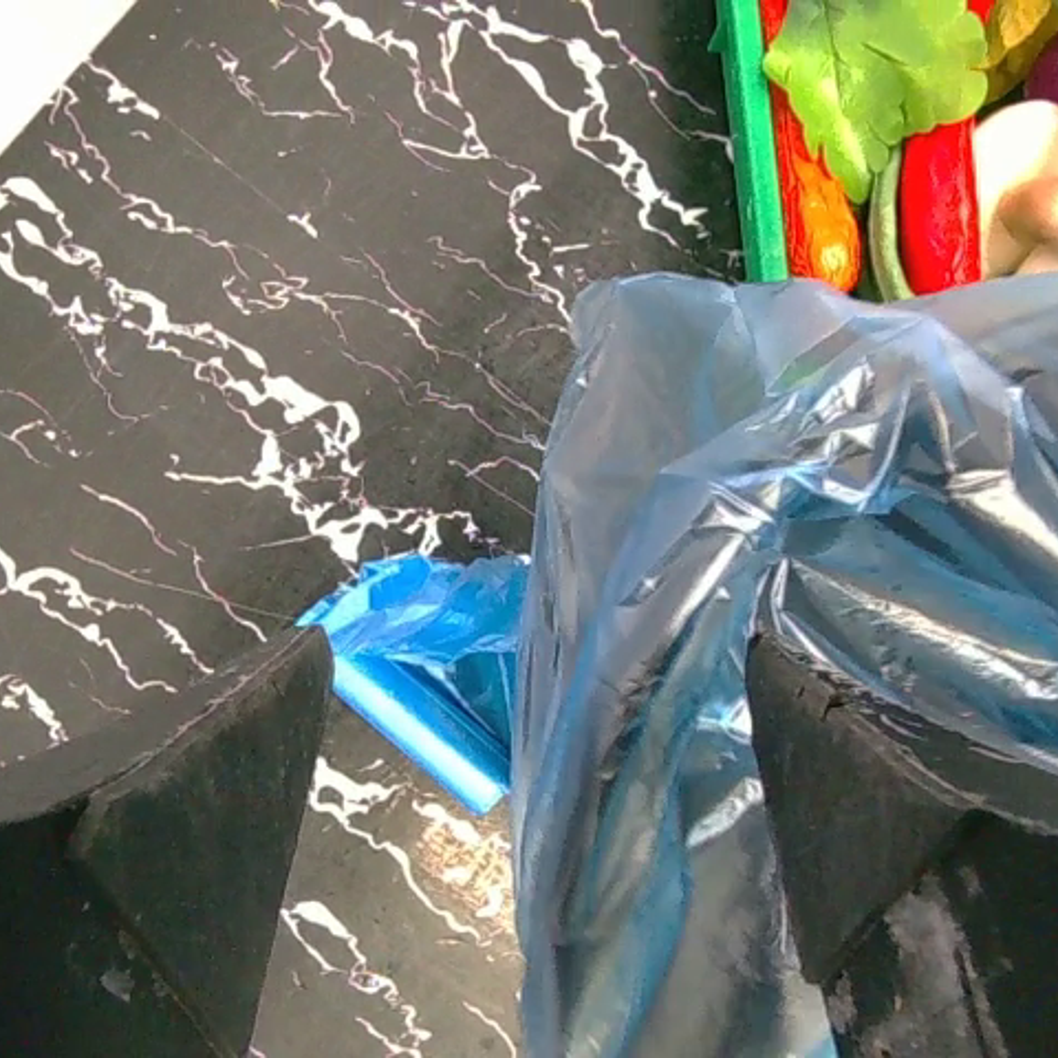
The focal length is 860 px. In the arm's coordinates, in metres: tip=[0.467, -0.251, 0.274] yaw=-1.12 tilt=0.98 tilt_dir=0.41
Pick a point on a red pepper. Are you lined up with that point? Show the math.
Red pepper: pixel (940, 214)
Spot straight below the gripper: (505, 638)
Offset right in the image: about 0.182 m
Offset up in the image: about 0.181 m
Image right, in the arm's axes = (cos(yaw), sin(yaw)) = (cos(-1.12), sin(-1.12)) = (0.436, -0.900)
Image up, in the arm's axes = (-sin(yaw), cos(yaw)) = (0.900, 0.436)
Move = offset right * image right + offset up * image up = 0.182 * (0.436, -0.900) + 0.181 * (0.900, 0.436) = (0.242, -0.085) m
Target = tip + move = (0.467, -0.251) + (0.242, -0.085) = (0.709, -0.336) m
Length of the move = sqrt(0.242^2 + (-0.085)^2) = 0.256 m
Lined up (within 0.02 m)? 0.256 >= 0.02, so no
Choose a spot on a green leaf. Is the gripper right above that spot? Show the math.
Green leaf: pixel (876, 71)
Spot straight below the gripper: (505, 638)
Offset right in the image: about 0.153 m
Offset up in the image: about 0.240 m
Image right, in the arm's axes = (cos(yaw), sin(yaw)) = (cos(-1.12), sin(-1.12)) = (0.436, -0.900)
Image up, in the arm's axes = (-sin(yaw), cos(yaw)) = (0.900, 0.436)
Move = offset right * image right + offset up * image up = 0.153 * (0.436, -0.900) + 0.240 * (0.900, 0.436) = (0.283, -0.033) m
Target = tip + move = (0.467, -0.251) + (0.283, -0.033) = (0.750, -0.284) m
Length of the move = sqrt(0.283^2 + (-0.033)^2) = 0.285 m
Lined up (within 0.02 m)? 0.285 >= 0.02, so no
